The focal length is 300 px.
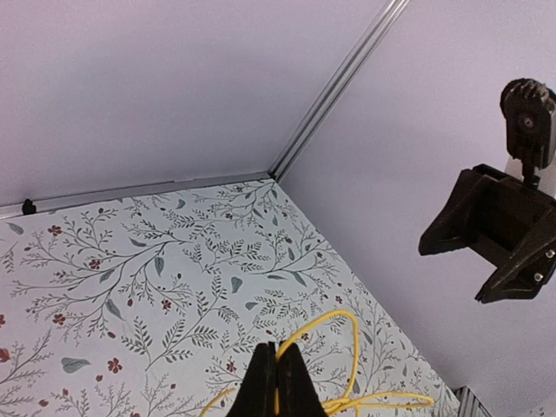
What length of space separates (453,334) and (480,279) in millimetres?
147

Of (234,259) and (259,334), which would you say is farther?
(234,259)

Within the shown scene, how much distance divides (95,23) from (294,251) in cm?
48.9

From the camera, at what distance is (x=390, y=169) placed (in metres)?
0.592

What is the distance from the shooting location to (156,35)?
0.982 ft

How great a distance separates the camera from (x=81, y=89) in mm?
284

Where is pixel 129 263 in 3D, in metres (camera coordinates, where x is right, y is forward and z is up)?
(-0.193, 0.357, -0.079)

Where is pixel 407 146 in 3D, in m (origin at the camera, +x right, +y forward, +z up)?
(0.273, 0.561, 0.120)

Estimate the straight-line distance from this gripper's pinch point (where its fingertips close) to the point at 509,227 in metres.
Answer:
0.206

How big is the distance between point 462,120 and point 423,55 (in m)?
0.157

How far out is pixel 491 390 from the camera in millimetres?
483

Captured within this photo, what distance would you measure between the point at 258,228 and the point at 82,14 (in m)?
0.446

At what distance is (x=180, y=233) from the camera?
1.456 ft

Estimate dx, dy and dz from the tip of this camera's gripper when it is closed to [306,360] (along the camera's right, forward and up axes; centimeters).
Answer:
(4.5, 30.0, -17.7)

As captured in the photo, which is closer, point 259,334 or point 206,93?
point 259,334

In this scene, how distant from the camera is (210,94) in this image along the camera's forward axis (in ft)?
1.426

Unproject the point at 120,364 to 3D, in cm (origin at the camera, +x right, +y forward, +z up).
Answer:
(-16.8, 26.0, -17.4)

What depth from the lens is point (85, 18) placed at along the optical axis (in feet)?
0.735

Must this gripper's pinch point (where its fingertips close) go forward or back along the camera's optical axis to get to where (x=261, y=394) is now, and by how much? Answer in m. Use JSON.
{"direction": "back", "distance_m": 0.030}

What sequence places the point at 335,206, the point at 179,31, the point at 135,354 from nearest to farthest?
the point at 135,354 → the point at 179,31 → the point at 335,206

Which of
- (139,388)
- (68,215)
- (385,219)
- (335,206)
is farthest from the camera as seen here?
(335,206)

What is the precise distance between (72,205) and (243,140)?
0.349 meters

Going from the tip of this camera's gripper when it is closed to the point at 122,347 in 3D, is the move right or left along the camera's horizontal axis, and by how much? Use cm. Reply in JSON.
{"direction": "left", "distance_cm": 17.2}

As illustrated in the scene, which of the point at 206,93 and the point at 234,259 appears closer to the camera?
the point at 206,93

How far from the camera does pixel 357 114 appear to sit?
61.7 cm

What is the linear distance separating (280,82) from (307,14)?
140mm

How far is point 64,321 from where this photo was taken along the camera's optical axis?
25.5 cm
